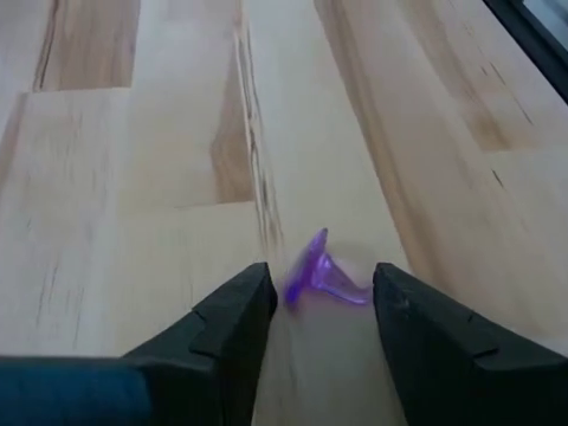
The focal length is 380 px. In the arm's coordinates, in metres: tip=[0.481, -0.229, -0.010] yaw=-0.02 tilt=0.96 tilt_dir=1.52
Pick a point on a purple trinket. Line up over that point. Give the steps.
Purple trinket: pixel (316, 278)
Going straight down, the gripper lands at: (325, 283)
Gap right in the picture: about -0.003 m
Gap up in the picture: about 0.000 m
Picture right, in the arm's axes = (cos(yaw), sin(yaw)) = (cos(-0.02), sin(-0.02)) = (1.000, -0.020)
Picture up, in the arm's axes = (-sin(yaw), cos(yaw)) = (0.020, 1.000)
Move = gap right * picture right + gap up * picture up = -0.003 * (1.000, -0.020) + 0.000 * (0.020, 1.000) = (-0.003, 0.000) m
New position = tip + move = (0.481, -0.229) + (-0.003, 0.000) = (0.478, -0.229) m
Length of the move = sqrt((-0.003)^2 + 0.000^2) = 0.003 m
Lined up already (within 0.02 m)? 0.003 < 0.02, so yes
